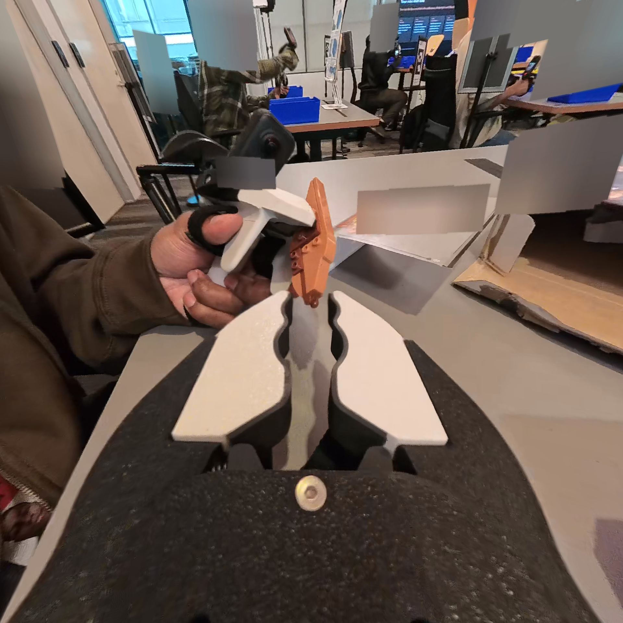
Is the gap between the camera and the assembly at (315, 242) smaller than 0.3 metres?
yes
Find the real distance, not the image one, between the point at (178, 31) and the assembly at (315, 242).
roughly 5.913 metres
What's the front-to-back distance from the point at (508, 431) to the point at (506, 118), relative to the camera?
Roughly 1.810 metres.
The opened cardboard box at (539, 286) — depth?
Maybe 0.273 metres.
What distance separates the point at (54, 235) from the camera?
Its depth is about 0.308 metres.
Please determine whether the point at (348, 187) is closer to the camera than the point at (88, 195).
yes
